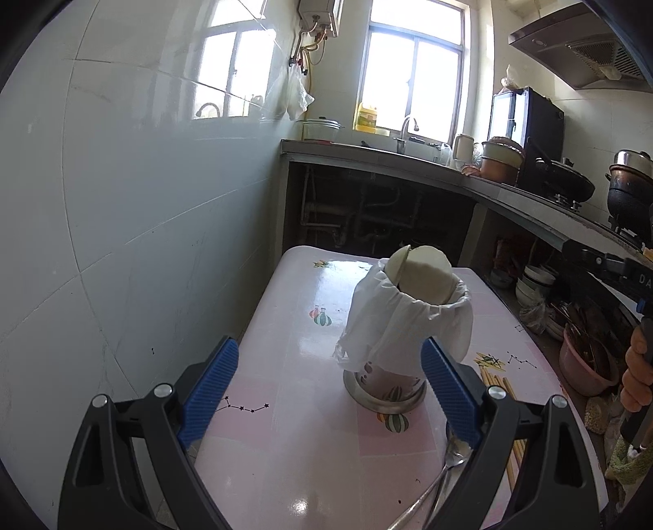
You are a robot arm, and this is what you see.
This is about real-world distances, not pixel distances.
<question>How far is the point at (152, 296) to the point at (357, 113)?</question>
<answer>Looks like 1.676 meters.</answer>
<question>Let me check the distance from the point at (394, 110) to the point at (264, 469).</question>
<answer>Looks like 2.012 meters.</answer>
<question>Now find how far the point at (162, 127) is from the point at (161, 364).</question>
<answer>About 0.496 meters.</answer>
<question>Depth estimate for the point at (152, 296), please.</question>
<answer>Looks like 0.417 meters.</answer>
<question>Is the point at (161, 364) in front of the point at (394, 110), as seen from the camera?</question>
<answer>Yes</answer>
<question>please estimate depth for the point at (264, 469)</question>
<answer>The depth is 0.191 meters.</answer>
